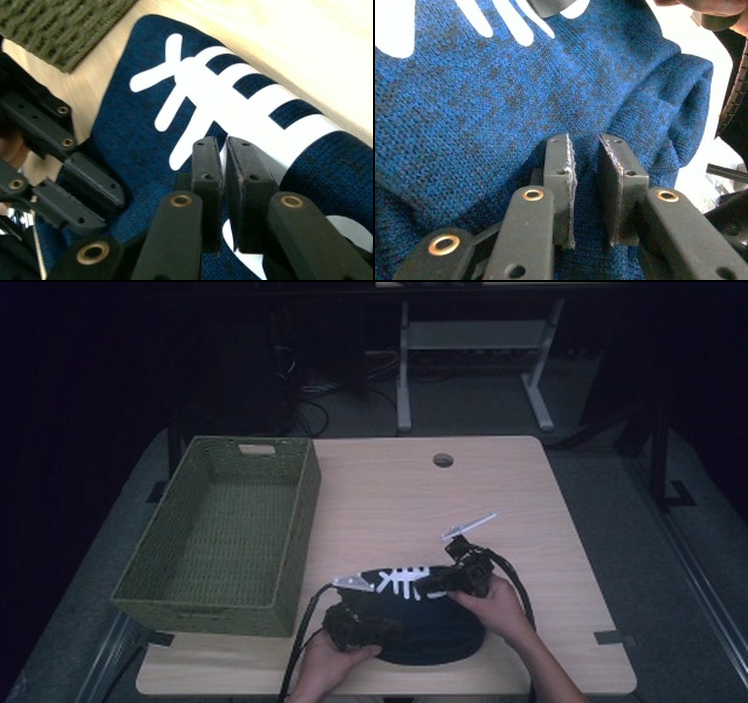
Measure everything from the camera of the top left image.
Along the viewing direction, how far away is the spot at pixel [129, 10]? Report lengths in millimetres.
approx. 263 mm
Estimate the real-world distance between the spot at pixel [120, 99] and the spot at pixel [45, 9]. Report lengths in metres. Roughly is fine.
approx. 0.13 m
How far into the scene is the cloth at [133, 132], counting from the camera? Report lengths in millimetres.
approx. 158 mm
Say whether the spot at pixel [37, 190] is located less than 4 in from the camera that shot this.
no
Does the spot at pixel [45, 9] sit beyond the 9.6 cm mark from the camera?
yes
